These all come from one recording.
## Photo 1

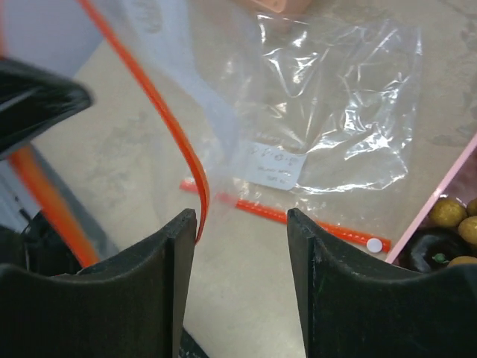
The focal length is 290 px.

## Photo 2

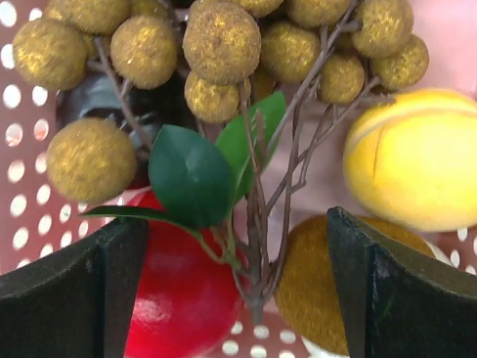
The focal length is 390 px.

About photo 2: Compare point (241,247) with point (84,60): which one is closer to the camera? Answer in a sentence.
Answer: Between point (241,247) and point (84,60), the one more in the foreground is point (84,60).
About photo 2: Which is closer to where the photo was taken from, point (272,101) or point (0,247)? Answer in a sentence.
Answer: Measured from the camera, the closer of point (272,101) and point (0,247) is point (272,101).
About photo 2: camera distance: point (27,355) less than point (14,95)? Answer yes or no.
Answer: Yes.
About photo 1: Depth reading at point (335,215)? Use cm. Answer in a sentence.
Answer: The distance from the camera to point (335,215) is 34.0 cm.
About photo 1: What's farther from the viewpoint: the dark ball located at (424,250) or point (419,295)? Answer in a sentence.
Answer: Comparing how far the dark ball located at (424,250) and point (419,295) are from the camera, the farther is the dark ball located at (424,250).
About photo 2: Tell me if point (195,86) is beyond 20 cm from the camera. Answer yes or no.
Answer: No.
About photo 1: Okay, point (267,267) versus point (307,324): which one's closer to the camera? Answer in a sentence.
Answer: Comparing point (267,267) with point (307,324), the nearer to the camera is point (307,324).
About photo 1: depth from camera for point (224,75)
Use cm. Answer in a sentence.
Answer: Relative to the camera, point (224,75) sits at a depth of 42.8 cm.
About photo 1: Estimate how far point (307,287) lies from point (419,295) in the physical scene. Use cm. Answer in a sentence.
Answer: Point (419,295) and point (307,287) sit about 6.0 cm from each other.
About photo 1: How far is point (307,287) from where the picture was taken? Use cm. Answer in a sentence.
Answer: The estimated depth of point (307,287) from the camera is 9.8 cm.
